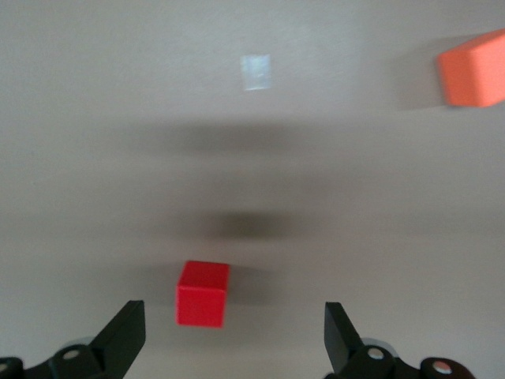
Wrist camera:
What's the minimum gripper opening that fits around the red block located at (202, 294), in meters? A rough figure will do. 0.05
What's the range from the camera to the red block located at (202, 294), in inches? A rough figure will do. 12
